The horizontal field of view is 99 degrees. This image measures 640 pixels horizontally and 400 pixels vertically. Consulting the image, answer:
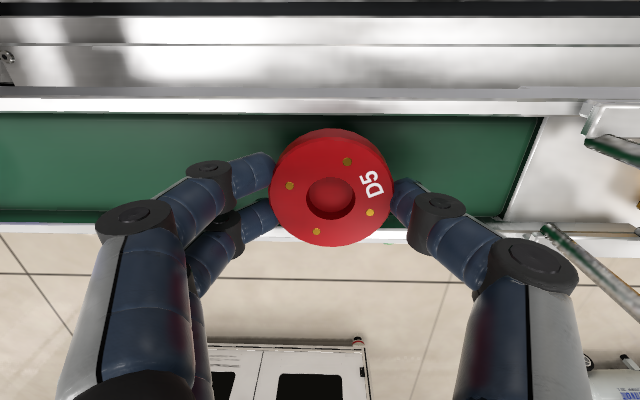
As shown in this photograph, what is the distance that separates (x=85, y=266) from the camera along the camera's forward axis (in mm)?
1536

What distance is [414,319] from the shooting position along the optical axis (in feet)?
5.55

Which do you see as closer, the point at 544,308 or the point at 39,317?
the point at 544,308

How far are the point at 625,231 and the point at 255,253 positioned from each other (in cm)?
142.4

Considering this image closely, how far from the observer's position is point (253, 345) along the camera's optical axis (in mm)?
1710

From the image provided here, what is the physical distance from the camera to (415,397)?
2.16 meters

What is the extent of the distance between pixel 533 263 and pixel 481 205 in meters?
0.10

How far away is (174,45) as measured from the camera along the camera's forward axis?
224 millimetres

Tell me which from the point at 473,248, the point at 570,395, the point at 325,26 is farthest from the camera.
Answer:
the point at 325,26

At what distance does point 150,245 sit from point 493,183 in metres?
0.16

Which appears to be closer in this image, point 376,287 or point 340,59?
point 340,59

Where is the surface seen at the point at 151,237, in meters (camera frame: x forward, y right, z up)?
(0.065, -0.040, -0.009)

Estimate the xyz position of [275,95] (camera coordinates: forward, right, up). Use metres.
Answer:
(0.127, -0.021, 0.048)

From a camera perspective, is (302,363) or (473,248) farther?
(302,363)

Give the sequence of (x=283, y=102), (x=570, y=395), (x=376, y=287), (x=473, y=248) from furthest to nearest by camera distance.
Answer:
(x=376, y=287), (x=283, y=102), (x=473, y=248), (x=570, y=395)

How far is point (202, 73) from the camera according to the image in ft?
0.77

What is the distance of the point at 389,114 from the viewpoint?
0.13 meters

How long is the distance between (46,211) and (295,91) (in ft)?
0.58

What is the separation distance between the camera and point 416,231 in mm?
105

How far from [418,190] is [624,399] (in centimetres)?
256.4

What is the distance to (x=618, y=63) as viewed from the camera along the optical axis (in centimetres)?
22.2

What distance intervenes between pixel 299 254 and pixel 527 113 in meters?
1.38

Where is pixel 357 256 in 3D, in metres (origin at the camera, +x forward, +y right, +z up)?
(1.449, 0.198, -0.298)
